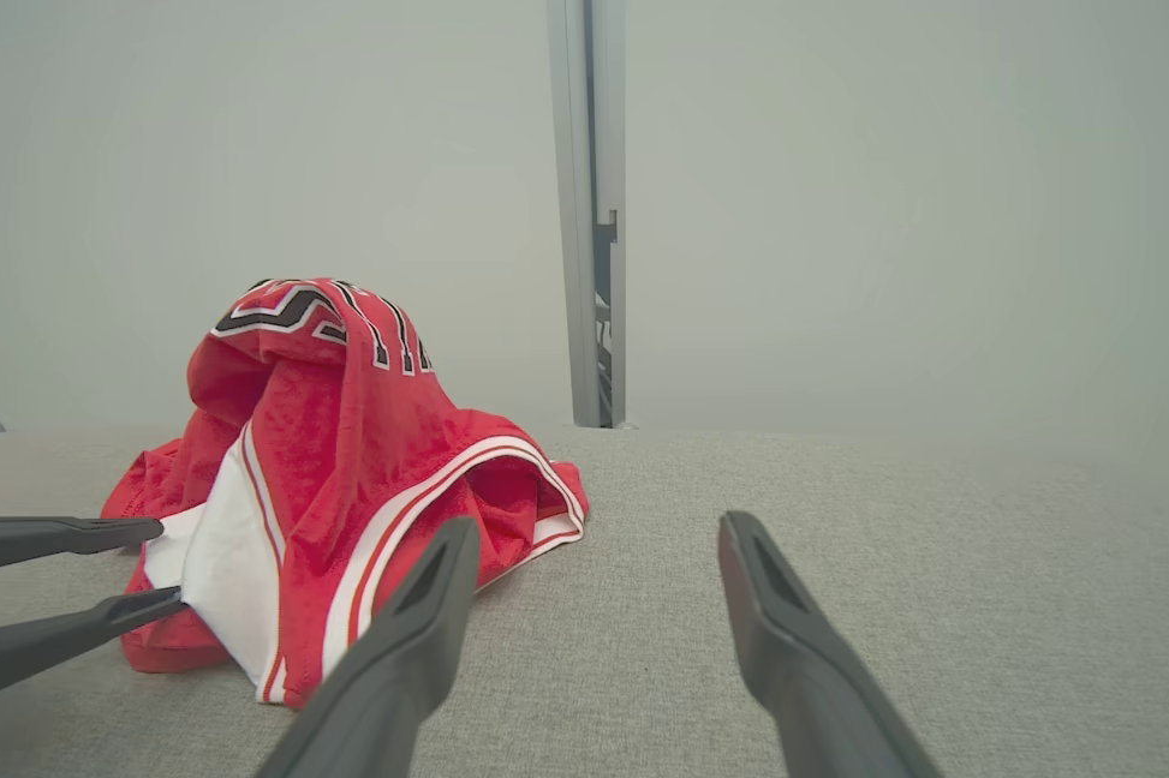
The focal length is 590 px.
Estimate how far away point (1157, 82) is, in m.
0.54
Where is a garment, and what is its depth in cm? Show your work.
Location: (327, 460)
Edges: (179, 670), (439, 385)
Size in pixels = √((439 - 179)² + (670 - 385)²) = 386 px
Actual size ≈ 16.2 cm
Distance = focal length · actual size / size in pixels = 590 · 16.2 / 386 = 24.8 cm
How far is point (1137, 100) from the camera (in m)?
0.55
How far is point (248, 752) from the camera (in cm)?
20.9
